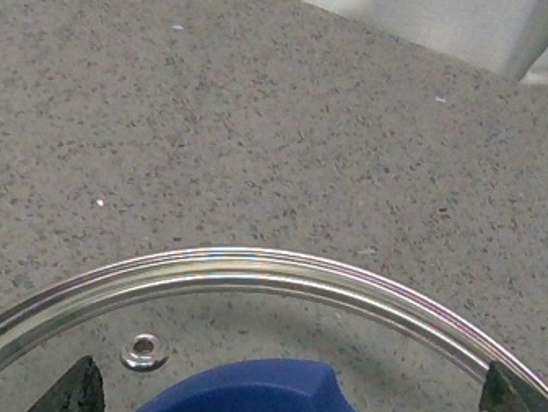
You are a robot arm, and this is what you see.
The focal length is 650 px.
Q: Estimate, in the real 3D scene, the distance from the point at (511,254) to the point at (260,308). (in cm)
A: 11.3 cm
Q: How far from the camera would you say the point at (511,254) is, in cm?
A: 27.3 cm
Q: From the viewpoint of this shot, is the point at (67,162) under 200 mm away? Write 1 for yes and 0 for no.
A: 0
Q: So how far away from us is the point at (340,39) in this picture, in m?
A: 0.354 m
